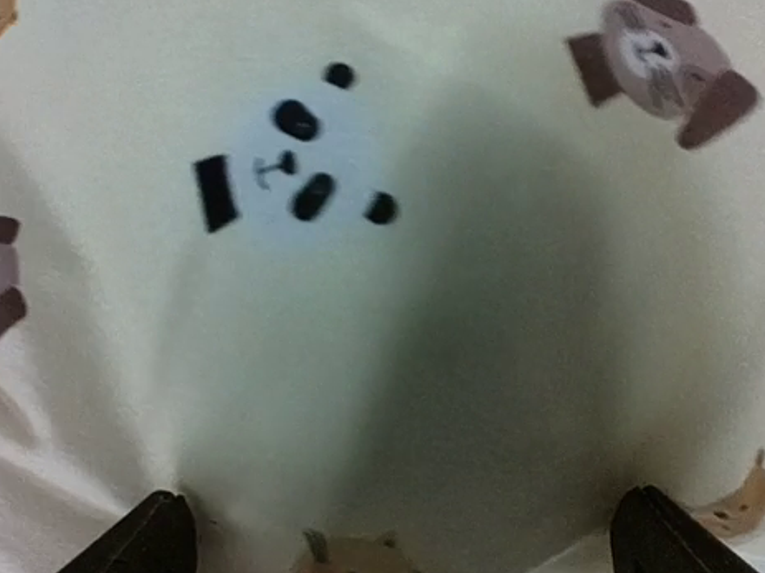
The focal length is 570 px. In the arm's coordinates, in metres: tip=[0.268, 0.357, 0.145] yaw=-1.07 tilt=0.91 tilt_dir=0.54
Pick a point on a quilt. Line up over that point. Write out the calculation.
Quilt: at (438, 220)
Going straight down, the gripper lands at: (407, 527)
Error right in the image ≈ 0.007 m
Error up in the image ≈ 0.055 m
Image right, in the arm's axes = (cos(yaw), sin(yaw)) = (cos(-1.07), sin(-1.07)) = (0.480, -0.877)
Image up, in the arm's axes = (-sin(yaw), cos(yaw)) = (0.877, 0.480)
Move = error right × image right + error up × image up = 0.007 × (0.480, -0.877) + 0.055 × (0.877, 0.480) = (0.052, 0.020) m
Target = tip + move = (0.268, 0.357) + (0.052, 0.020) = (0.320, 0.377) m
Distance to move = √(0.052² + 0.020²) = 0.056 m
Lined up already (within 0.02 m)? 0.056 ≥ 0.02, so no
